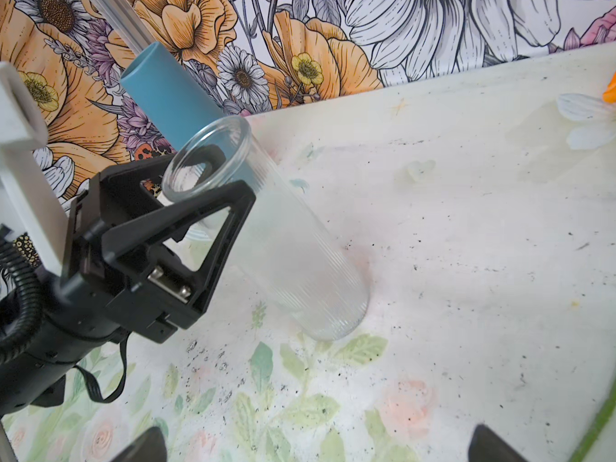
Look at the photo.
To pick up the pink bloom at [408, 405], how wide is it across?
41mm.
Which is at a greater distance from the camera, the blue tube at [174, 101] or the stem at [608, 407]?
The blue tube.
